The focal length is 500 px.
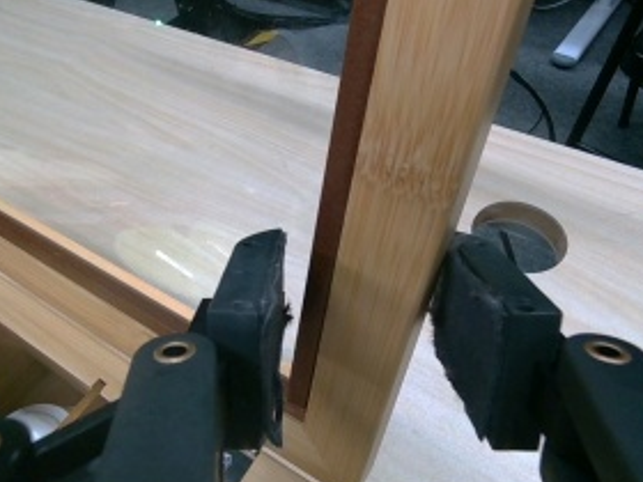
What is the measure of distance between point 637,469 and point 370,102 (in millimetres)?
56

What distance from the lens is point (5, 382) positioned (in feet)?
0.66

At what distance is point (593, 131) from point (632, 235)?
114.7 centimetres

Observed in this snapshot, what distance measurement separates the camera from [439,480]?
0.650ft

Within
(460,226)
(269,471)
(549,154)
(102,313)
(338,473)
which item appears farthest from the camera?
(549,154)

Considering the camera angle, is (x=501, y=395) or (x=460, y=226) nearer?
(x=501, y=395)

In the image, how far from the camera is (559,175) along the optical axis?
30.0cm

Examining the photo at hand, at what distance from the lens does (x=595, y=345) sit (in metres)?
0.07

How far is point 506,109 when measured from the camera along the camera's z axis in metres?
1.34

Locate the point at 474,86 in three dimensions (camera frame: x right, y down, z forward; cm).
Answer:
(2.1, -2.2, 6.9)

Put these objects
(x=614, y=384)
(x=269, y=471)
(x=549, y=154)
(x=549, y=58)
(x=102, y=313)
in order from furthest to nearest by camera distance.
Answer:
(x=549, y=58) > (x=549, y=154) > (x=102, y=313) > (x=269, y=471) > (x=614, y=384)

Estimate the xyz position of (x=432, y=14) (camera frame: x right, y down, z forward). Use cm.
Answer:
(1.5, -3.0, 6.7)

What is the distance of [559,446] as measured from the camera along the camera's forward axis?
2.72 inches

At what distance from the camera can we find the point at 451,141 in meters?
0.07

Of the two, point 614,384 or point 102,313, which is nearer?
point 614,384

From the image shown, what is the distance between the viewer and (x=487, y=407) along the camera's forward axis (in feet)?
0.25

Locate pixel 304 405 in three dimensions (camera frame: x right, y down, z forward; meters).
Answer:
(-0.004, 0.034, 0.104)

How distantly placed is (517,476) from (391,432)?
0.05 metres

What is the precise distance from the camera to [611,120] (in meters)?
1.28

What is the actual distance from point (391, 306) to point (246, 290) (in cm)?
2.7

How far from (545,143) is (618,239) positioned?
8.2 cm

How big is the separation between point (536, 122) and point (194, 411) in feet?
4.62

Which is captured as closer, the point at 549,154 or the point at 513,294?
the point at 513,294
